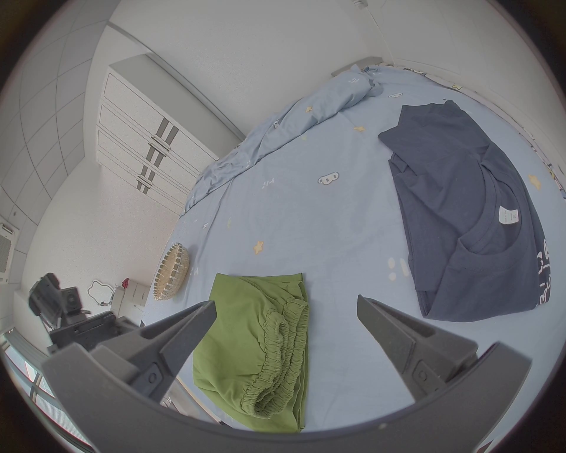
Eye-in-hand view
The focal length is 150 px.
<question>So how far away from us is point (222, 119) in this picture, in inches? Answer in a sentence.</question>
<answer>The estimated depth of point (222, 119) from the camera is 56.0 in.</answer>
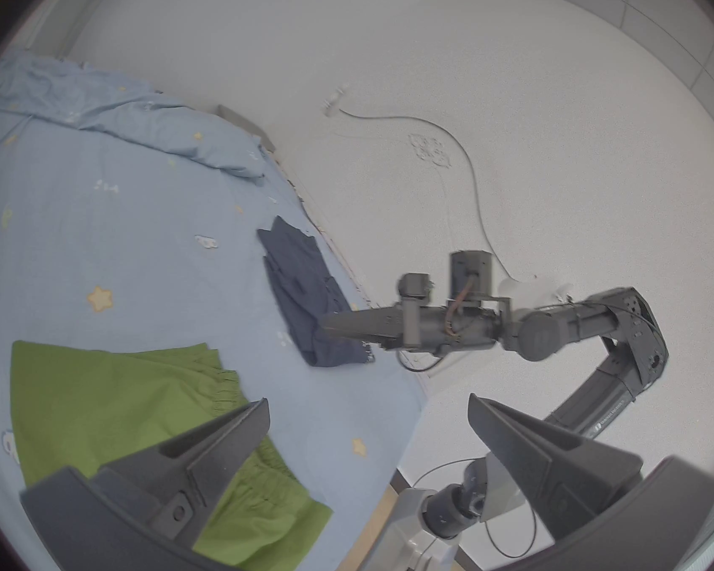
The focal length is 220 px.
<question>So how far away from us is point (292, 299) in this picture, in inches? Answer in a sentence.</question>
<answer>The estimated depth of point (292, 299) from the camera is 18.6 in.</answer>
